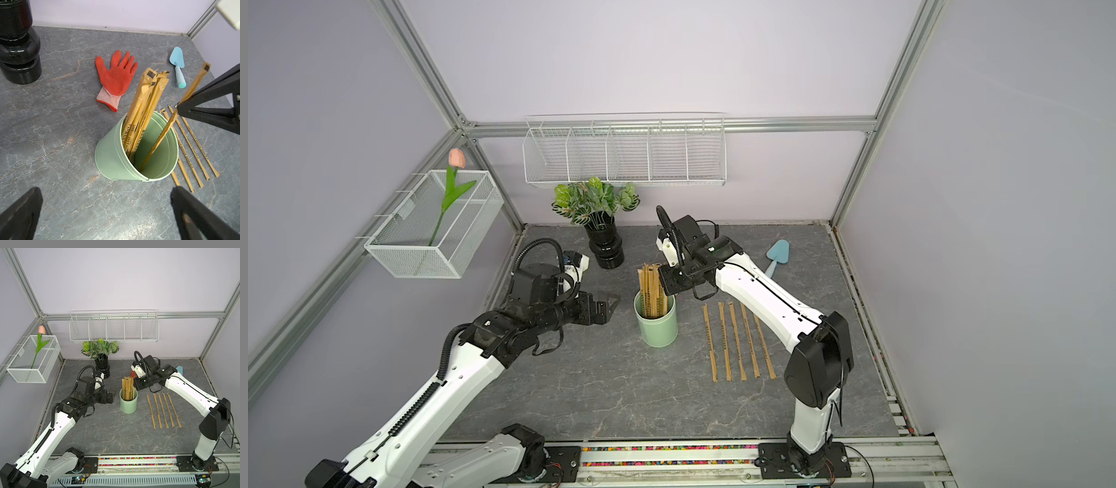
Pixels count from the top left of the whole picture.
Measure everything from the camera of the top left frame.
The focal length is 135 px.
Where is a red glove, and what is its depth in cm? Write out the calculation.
Position in the image: (115, 75)
Endpoints: (97, 70), (129, 85)
Apparent size = sqrt((129 - 97)**2 + (85 - 70)**2) = 35 px
Real size ~ 11.0 cm
Depth = focal length * real size / apparent size = 135 * 11.0 / 35 = 42.4 cm
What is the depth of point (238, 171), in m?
0.448
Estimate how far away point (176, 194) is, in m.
0.090
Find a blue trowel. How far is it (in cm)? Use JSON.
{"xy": [178, 64], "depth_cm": 55.2}
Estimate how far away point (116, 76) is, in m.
0.429
